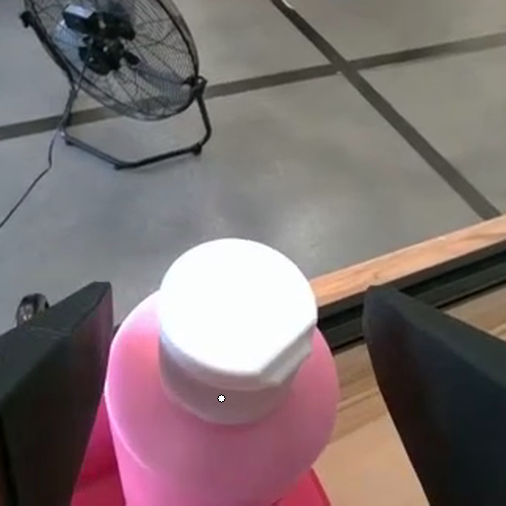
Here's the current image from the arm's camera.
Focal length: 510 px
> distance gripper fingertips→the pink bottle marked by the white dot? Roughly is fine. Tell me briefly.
I estimate 32 millimeters.
